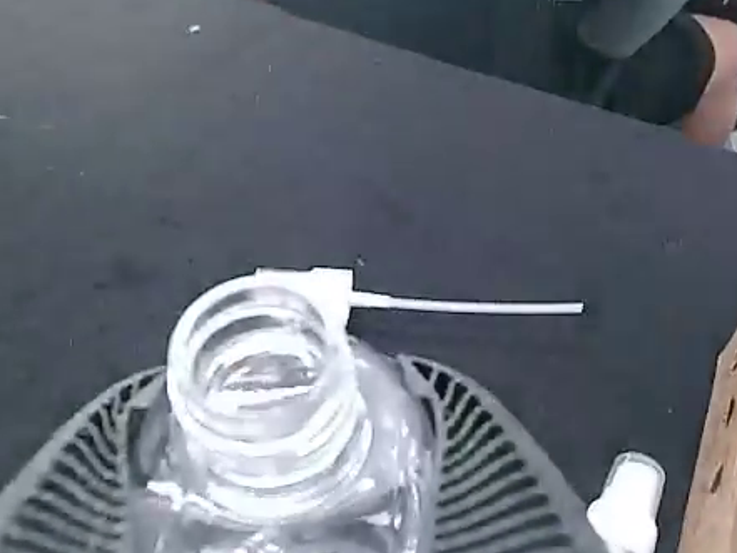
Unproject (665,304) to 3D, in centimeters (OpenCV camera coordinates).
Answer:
(12.8, 1.2, 33.7)

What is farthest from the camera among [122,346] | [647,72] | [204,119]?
[647,72]

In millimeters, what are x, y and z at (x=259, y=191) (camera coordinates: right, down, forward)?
(-54, -42, 371)

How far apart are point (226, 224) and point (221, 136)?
2.80 inches

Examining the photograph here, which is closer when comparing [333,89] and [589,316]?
[589,316]

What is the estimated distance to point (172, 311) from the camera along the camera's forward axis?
0.315 metres

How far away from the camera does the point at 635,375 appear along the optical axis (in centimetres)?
31.0

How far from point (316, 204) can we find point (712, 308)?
0.182 m

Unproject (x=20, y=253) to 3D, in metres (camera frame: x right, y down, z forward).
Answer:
(-0.155, -0.010, 0.330)

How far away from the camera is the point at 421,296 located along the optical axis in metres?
0.330

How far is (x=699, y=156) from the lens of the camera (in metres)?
0.416

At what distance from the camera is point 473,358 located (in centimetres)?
30.8

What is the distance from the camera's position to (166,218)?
0.353 m

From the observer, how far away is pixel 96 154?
0.383 m

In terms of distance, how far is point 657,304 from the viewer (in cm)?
33.7

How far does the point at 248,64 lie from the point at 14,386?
24.9 cm

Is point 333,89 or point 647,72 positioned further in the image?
point 647,72

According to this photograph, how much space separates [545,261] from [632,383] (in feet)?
0.223

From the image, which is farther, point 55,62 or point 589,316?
point 55,62

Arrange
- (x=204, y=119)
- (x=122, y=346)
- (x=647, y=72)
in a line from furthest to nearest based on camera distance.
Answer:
1. (x=647, y=72)
2. (x=204, y=119)
3. (x=122, y=346)

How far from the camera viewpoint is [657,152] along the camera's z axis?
413 mm

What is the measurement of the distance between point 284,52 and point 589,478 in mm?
311

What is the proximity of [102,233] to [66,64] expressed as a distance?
0.518 feet
